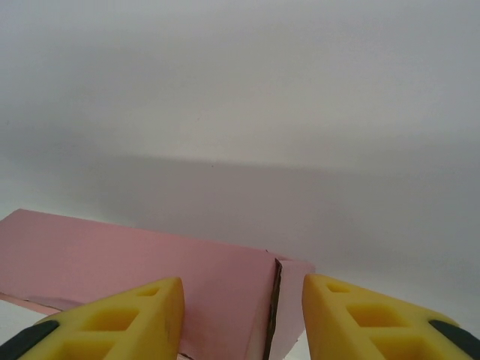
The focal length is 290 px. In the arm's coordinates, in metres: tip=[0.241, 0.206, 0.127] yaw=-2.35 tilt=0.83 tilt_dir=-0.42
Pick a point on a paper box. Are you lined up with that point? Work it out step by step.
Paper box: pixel (62, 262)
Spot straight below the gripper: (252, 289)
Error right in the picture ≈ -0.093 m
Error up in the picture ≈ 0.010 m
Picture right, in the arm's axes = (cos(yaw), sin(yaw)) = (cos(-2.35), sin(-2.35)) = (-0.703, -0.711)
Picture up, in the arm's axes = (-sin(yaw), cos(yaw)) = (0.711, -0.703)
Move = error right · picture right + error up · picture up = -0.093 · (-0.703, -0.711) + 0.010 · (0.711, -0.703) = (0.072, 0.059) m
Goal = tip + move = (0.241, 0.206) + (0.072, 0.059) = (0.313, 0.265) m
Distance to move = √(0.072² + 0.059²) = 0.093 m
Lined up (within 0.02 m)? 0.093 ≥ 0.02, so no
